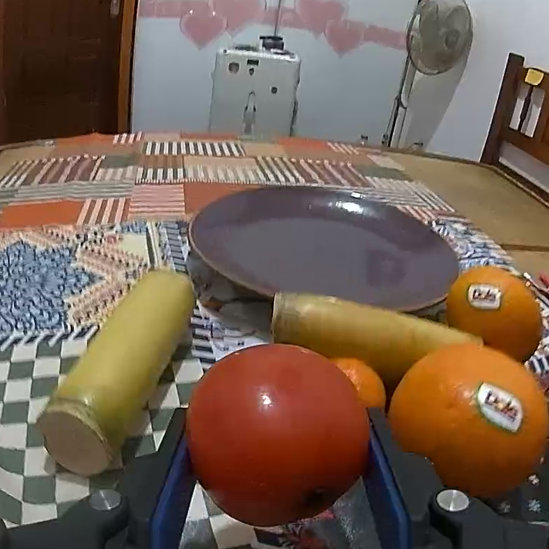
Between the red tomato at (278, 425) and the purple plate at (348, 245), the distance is 253 mm.
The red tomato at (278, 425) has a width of 43 mm.
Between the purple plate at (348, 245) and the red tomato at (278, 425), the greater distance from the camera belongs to the purple plate.
